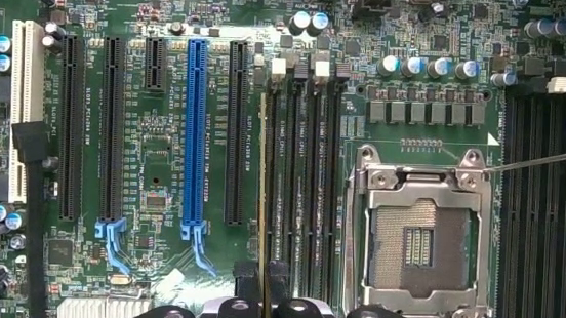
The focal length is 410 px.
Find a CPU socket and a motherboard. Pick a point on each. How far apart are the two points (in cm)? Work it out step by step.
CPU socket: at (418, 220), depth ≈ 20.5 cm
Motherboard: at (236, 115), depth ≈ 19.9 cm
Difference in the image plane ≈ 10.7 cm
Depth difference = 20.5 - 19.9 = 0.6 cm
Straight-line distance = √(difference in the image plane² + depth difference²) = √(10.7² + 0.6²) = 10.7 cm
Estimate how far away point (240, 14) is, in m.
0.20
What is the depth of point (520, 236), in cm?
20.9
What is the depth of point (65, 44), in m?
0.19
